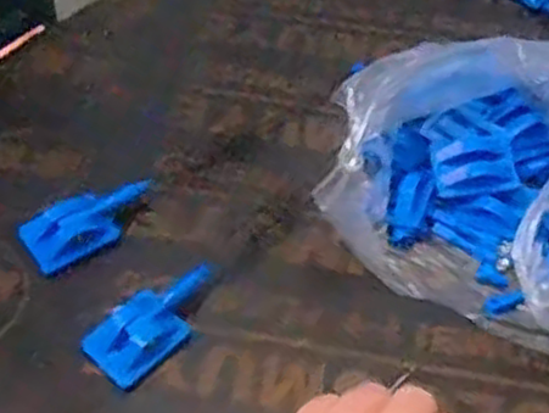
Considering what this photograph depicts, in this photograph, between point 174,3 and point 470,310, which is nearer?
point 470,310

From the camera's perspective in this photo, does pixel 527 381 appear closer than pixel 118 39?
Yes

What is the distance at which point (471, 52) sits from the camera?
0.451 metres

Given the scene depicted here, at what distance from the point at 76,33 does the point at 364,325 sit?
0.265 metres

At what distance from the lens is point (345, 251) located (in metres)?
0.456

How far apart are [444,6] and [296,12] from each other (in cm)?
11.0

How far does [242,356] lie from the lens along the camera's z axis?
0.422m

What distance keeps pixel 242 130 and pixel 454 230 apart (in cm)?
13.7

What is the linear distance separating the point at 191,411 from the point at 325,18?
11.83 inches

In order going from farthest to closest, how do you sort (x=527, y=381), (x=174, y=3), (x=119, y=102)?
(x=174, y=3), (x=119, y=102), (x=527, y=381)

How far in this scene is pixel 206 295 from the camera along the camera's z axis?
436 mm

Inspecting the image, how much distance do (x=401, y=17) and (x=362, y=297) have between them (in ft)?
0.787

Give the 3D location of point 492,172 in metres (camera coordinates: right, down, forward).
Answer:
(0.120, -0.019, 0.474)

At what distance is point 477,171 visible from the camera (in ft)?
1.553

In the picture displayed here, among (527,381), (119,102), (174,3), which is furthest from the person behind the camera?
(174,3)

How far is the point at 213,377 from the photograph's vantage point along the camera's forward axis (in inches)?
16.39

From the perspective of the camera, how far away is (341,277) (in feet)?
1.473

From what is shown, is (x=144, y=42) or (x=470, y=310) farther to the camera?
(x=144, y=42)

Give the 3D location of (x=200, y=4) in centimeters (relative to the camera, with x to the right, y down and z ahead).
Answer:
(-5.2, -14.0, 58.3)

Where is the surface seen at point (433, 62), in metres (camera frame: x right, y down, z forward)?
(0.084, -0.076, 0.448)

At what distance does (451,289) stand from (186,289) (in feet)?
0.455

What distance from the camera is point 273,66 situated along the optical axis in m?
0.555

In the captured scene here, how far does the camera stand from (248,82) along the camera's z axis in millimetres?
540
